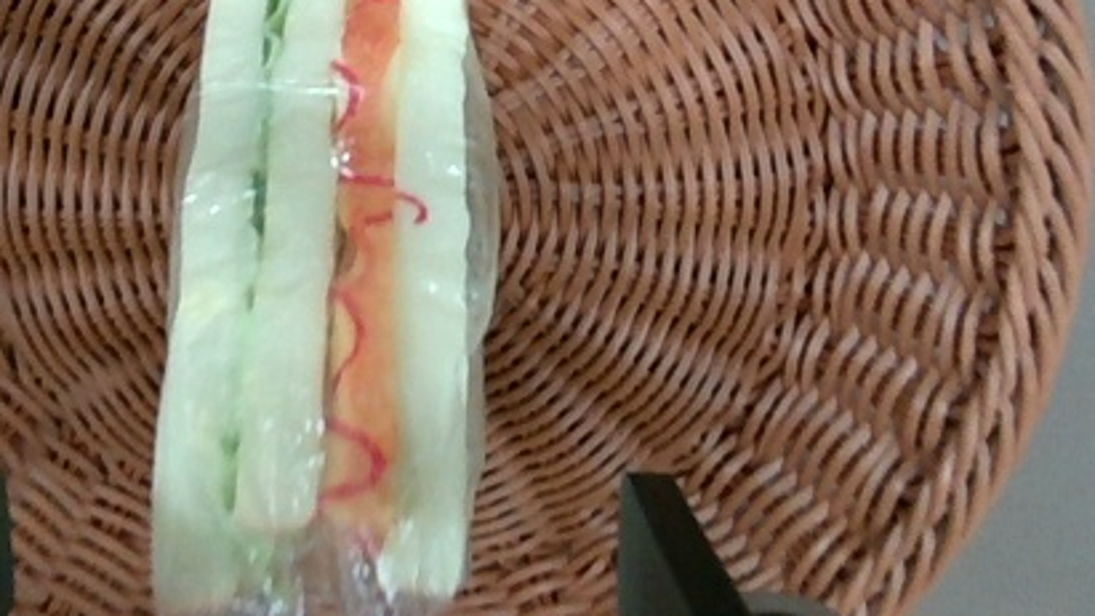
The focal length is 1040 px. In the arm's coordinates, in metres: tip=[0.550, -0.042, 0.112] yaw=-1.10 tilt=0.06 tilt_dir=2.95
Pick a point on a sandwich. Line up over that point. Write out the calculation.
Sandwich: pixel (329, 278)
Where the gripper would land: (322, 489)
Error right in the picture ≈ 0.001 m
Error up in the picture ≈ 0.032 m
Picture right, in the arm's axes = (cos(yaw), sin(yaw)) = (cos(-1.10), sin(-1.10)) = (0.454, -0.891)
Picture up, in the arm's axes = (-sin(yaw), cos(yaw)) = (0.891, 0.454)
Move = error right × picture right + error up × picture up = 0.001 × (0.454, -0.891) + 0.032 × (0.891, 0.454) = (0.029, 0.014) m
Goal = tip + move = (0.550, -0.042) + (0.029, 0.014) = (0.579, -0.028) m
Distance to move = √(0.029² + 0.014²) = 0.032 m
Already lined up (within 0.02 m)? 0.032 ≥ 0.02, so no
